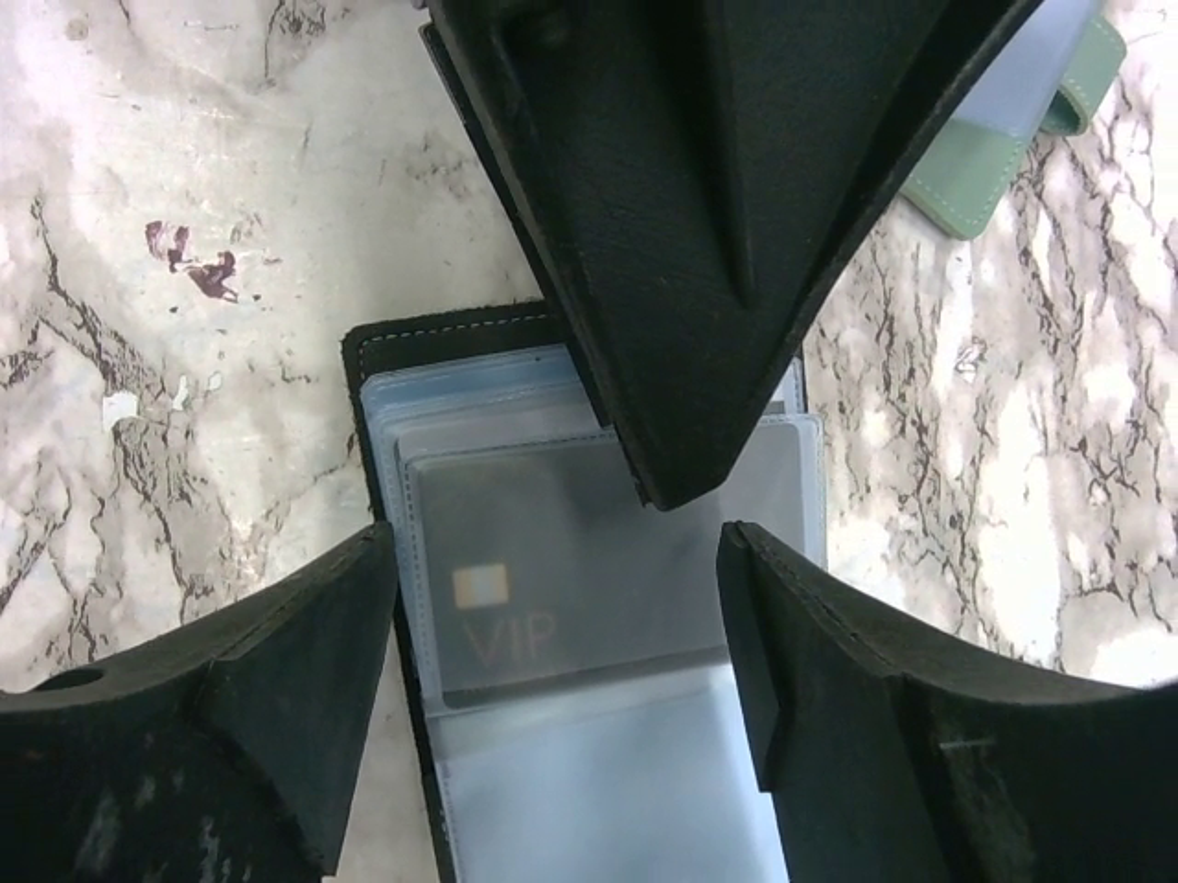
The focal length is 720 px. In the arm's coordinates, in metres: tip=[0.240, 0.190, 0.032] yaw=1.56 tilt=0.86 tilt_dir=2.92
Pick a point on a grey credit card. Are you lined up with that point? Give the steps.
Grey credit card: at (562, 580)
Where the gripper would land if lowered straight down: (562, 537)
Error right in the picture ≈ 0.000 m
Error up in the picture ≈ -0.009 m
Picture right, in the arm's axes = (cos(yaw), sin(yaw)) = (cos(1.56), sin(1.56)) = (0.011, 1.000)
Picture up, in the arm's axes = (-sin(yaw), cos(yaw)) = (-1.000, 0.011)
Move = error right × picture right + error up × picture up = 0.000 × (0.011, 1.000) + (-0.009) × (-1.000, 0.011) = (0.009, 0.000) m
Target = tip + move = (0.240, 0.190) + (0.009, 0.000) = (0.249, 0.190) m
Length of the move = √(0.009² + 0.000²) = 0.009 m
Lined up (within 0.02 m)? 0.009 < 0.02, so yes
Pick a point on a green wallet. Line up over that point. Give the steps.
Green wallet: at (963, 175)
Where the gripper would land if lowered straight down: (562, 537)
Error right in the picture ≈ 0.104 m
Error up in the picture ≈ 0.084 m
Picture right, in the arm's axes = (cos(yaw), sin(yaw)) = (cos(1.56), sin(1.56)) = (0.011, 1.000)
Picture up, in the arm's axes = (-sin(yaw), cos(yaw)) = (-1.000, 0.011)
Move = error right × picture right + error up × picture up = 0.104 × (0.011, 1.000) + 0.084 × (-1.000, 0.011) = (-0.083, 0.105) m
Target = tip + move = (0.240, 0.190) + (-0.083, 0.105) = (0.157, 0.295) m
Length of the move = √((-0.083)² + 0.105²) = 0.134 m
Lined up already (within 0.02 m)? 0.134 ≥ 0.02, so no
